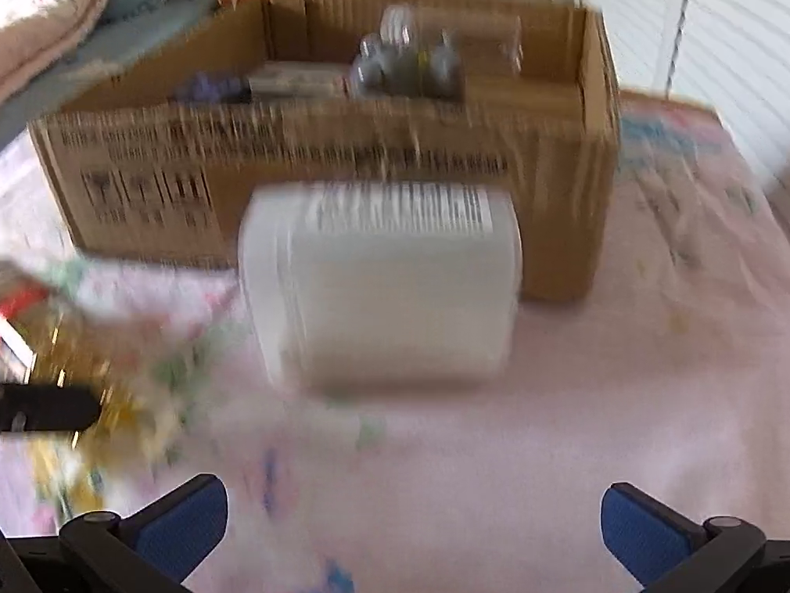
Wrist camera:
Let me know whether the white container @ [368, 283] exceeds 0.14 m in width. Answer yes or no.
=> no
